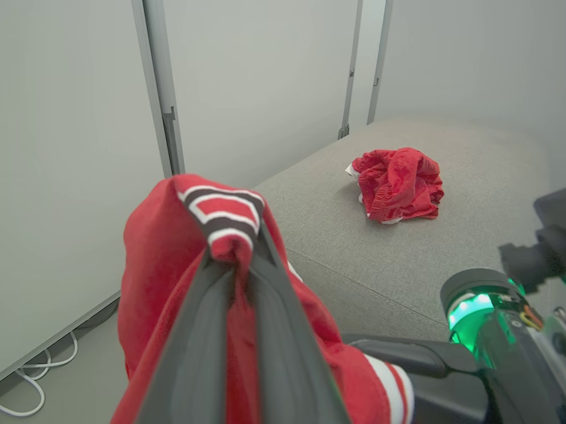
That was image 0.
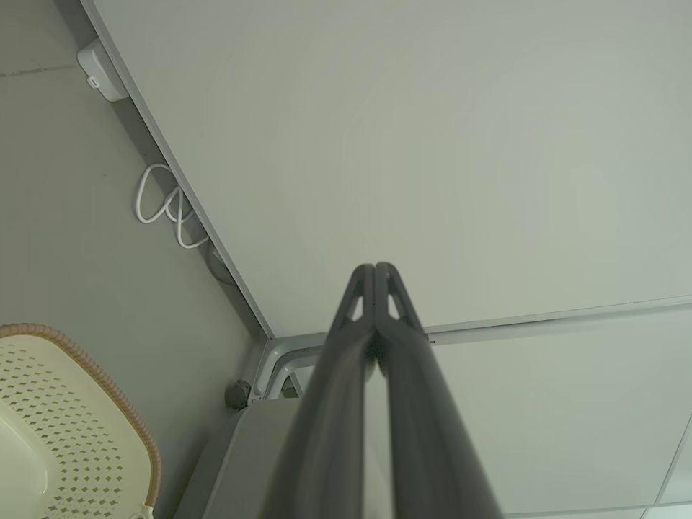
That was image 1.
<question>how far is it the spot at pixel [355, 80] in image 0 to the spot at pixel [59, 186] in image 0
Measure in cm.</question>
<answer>139.1 cm</answer>
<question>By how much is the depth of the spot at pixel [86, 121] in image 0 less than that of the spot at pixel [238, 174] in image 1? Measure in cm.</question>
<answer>18.2 cm</answer>
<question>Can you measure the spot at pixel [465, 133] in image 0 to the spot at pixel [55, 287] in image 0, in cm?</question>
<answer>115.7 cm</answer>
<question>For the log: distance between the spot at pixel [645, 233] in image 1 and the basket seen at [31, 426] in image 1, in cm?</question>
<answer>105.4 cm</answer>
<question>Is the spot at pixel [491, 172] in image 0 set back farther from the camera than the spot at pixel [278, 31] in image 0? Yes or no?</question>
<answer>no</answer>
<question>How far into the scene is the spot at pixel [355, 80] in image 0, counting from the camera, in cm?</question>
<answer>147.2 cm</answer>
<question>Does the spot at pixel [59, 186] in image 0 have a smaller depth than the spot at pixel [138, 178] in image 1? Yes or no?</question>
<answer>yes</answer>
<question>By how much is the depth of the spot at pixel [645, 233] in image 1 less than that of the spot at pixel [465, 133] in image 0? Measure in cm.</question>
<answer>23.9 cm</answer>
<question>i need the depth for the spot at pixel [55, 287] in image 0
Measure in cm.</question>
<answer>57.2 cm</answer>
